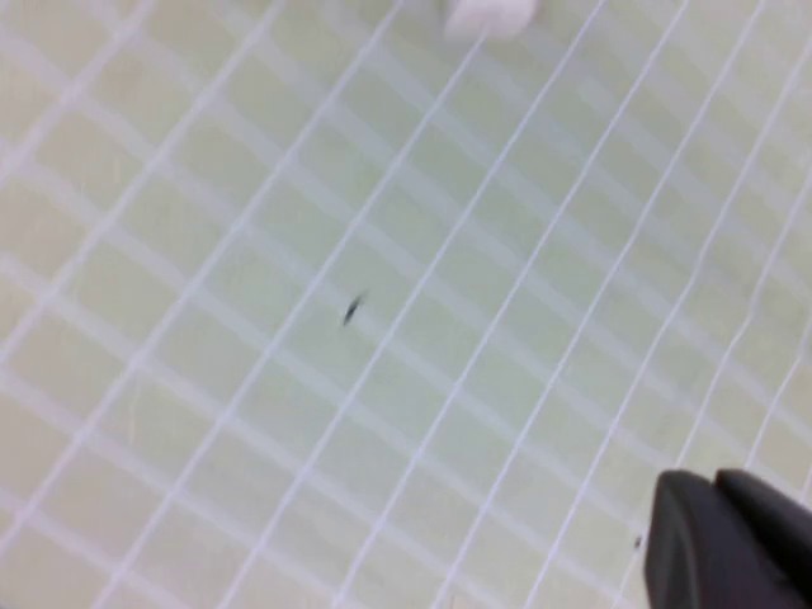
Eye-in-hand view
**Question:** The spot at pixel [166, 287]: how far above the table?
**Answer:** about 0.0 cm

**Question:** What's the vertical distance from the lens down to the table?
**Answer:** about 38.3 cm

